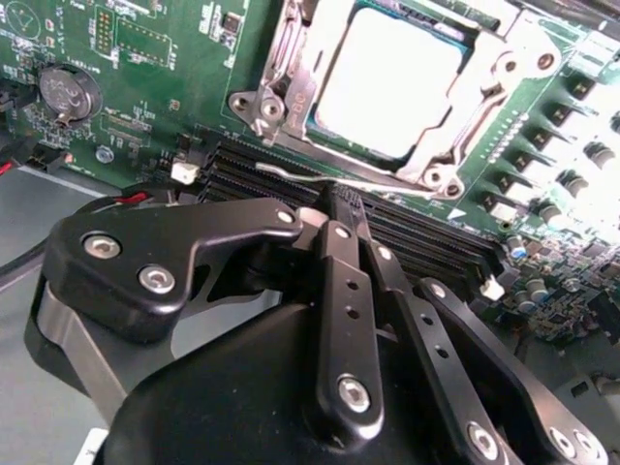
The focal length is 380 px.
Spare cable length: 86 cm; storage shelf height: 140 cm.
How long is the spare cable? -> 86 cm
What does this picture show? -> A black multi-fingered robot hand reaches towards a green circuit board with a shiny processor socket, black memory slots and a round coin battery.
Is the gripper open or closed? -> Mostly closed, with fingertips close together
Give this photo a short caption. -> Robot hand over a circuit board
What is the distance between the camera and the thin silvery locking lever near (292, 174)? -> 0.163 metres
